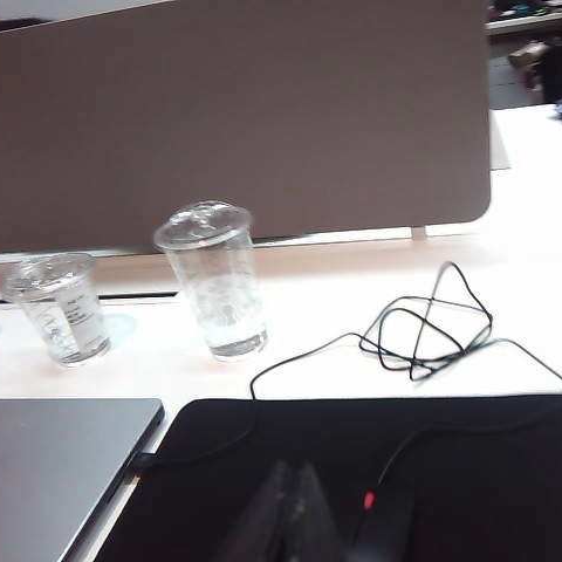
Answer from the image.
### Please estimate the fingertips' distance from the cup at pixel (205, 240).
0.416 meters

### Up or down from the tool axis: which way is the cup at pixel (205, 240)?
down

